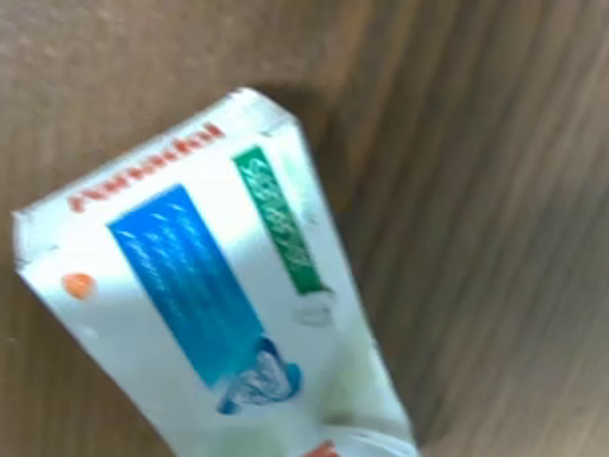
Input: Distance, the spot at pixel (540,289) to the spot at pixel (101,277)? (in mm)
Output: About 135 millimeters
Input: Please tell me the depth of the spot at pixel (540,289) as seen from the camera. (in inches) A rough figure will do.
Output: About 7 inches
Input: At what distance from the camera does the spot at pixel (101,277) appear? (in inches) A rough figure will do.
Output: About 4 inches
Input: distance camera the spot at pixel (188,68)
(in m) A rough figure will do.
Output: About 0.13 meters
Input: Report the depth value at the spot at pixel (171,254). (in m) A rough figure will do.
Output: About 0.11 meters
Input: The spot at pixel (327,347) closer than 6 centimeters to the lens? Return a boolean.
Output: False
